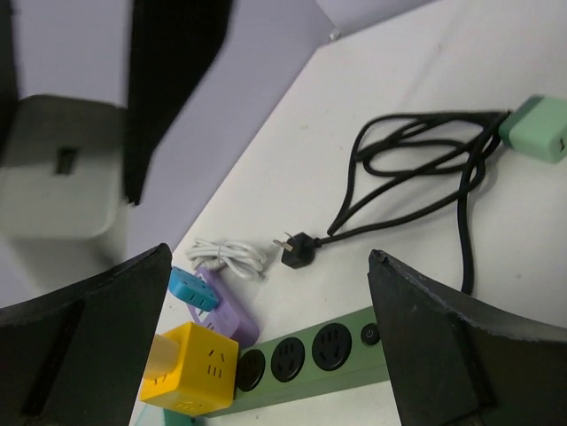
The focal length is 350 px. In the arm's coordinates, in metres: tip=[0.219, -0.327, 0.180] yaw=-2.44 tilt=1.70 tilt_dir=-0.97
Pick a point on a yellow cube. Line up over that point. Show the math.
Yellow cube: pixel (198, 388)
Where the gripper would land: (268, 256)
Offset right in the image ≈ -0.165 m
Offset up in the image ≈ 0.018 m, ignoring height (the point only appears below the landing spot because of the viewpoint)
Image right, in the arm's axes = (cos(yaw), sin(yaw)) = (cos(-2.44), sin(-2.44)) = (-0.764, -0.645)
Image up, in the arm's axes = (-sin(yaw), cos(yaw)) = (0.645, -0.764)
Move = offset right · image right + offset up · image up = -0.165 · (-0.764, -0.645) + 0.018 · (0.645, -0.764) = (0.138, 0.093) m
Goal = tip + move = (0.219, -0.327) + (0.138, 0.093) = (0.357, -0.234) m
Length of the move = √(0.138² + 0.093²) = 0.166 m
Already lined up (within 0.02 m)? 0.166 ≥ 0.02, so no
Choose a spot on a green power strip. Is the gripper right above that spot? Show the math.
Green power strip: pixel (357, 366)
Where the gripper would land: (268, 256)
Offset right in the image ≈ -0.038 m, ignoring height (the point only appears right of the landing spot because of the viewpoint)
Offset up in the image ≈ 0.014 m, ignoring height (the point only appears below the landing spot because of the viewpoint)
Image right, in the arm's axes = (cos(yaw), sin(yaw)) = (cos(-2.44), sin(-2.44)) = (-0.764, -0.645)
Image up, in the arm's axes = (-sin(yaw), cos(yaw)) = (0.645, -0.764)
Move = offset right · image right + offset up · image up = -0.038 · (-0.764, -0.645) + 0.014 · (0.645, -0.764) = (0.038, 0.014) m
Goal = tip + move = (0.219, -0.327) + (0.038, 0.014) = (0.257, -0.313) m
Length of the move = √(0.038² + 0.014²) = 0.040 m
Lined up (within 0.02 m)? 0.040 ≥ 0.02, so no
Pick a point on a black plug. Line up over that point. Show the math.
Black plug: pixel (299, 248)
Where the gripper would land: (268, 256)
Offset right in the image ≈ -0.087 m, ignoring height (the point only appears right of the landing spot because of the viewpoint)
Offset up in the image ≈ 0.160 m
Image right, in the arm's axes = (cos(yaw), sin(yaw)) = (cos(-2.44), sin(-2.44)) = (-0.764, -0.645)
Image up, in the arm's axes = (-sin(yaw), cos(yaw)) = (0.645, -0.764)
Move = offset right · image right + offset up · image up = -0.087 · (-0.764, -0.645) + 0.160 · (0.645, -0.764) = (0.170, -0.066) m
Goal = tip + move = (0.219, -0.327) + (0.170, -0.066) = (0.389, -0.393) m
Length of the move = √(0.170² + (-0.066)²) = 0.182 m
Already lined up (within 0.02 m)? 0.182 ≥ 0.02, so no
